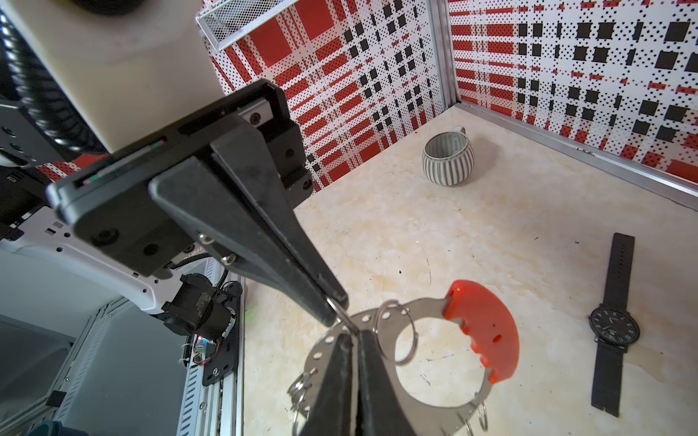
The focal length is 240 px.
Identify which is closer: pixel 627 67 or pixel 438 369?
pixel 438 369

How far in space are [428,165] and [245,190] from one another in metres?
0.460

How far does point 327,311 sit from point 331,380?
0.115ft

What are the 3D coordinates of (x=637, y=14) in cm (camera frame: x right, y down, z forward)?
(39.0, -25.4, 33.0)

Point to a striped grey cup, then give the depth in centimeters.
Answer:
(448,160), 46.8 centimeters

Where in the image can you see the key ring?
(434, 416)

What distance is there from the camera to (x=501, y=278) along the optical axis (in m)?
0.371

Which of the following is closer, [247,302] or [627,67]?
[627,67]

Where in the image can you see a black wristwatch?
[614, 328]

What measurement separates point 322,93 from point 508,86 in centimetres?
45.2

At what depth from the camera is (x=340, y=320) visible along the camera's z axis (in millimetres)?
104

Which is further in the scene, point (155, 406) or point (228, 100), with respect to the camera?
point (155, 406)

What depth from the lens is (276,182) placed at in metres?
0.103

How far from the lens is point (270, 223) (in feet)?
0.321

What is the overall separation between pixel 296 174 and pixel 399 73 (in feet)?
2.140

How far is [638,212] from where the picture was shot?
0.351 metres

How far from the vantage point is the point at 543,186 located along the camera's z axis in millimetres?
437

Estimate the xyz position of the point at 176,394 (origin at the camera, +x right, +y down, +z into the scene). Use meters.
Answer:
(-0.344, 0.329, 0.478)

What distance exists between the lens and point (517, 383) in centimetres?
29.0

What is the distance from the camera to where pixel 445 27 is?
24.99 inches
